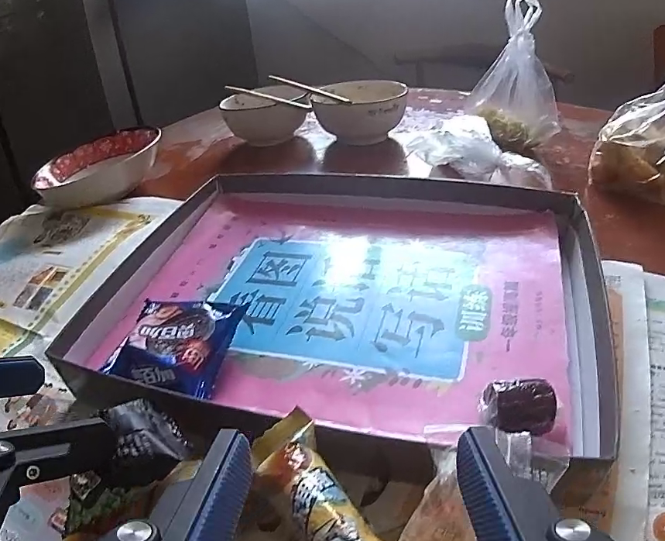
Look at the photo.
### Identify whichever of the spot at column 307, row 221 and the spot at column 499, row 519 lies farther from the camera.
Between the spot at column 307, row 221 and the spot at column 499, row 519, the one lying at greater depth is the spot at column 307, row 221.

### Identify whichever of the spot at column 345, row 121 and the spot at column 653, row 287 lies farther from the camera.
Between the spot at column 345, row 121 and the spot at column 653, row 287, the one lying at greater depth is the spot at column 345, row 121.

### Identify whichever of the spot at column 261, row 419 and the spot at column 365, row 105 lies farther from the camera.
Between the spot at column 261, row 419 and the spot at column 365, row 105, the one lying at greater depth is the spot at column 365, row 105.

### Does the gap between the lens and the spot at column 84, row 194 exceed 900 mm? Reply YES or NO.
NO

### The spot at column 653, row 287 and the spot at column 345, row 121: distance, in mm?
Between the spot at column 653, row 287 and the spot at column 345, row 121, the distance is 357 mm.

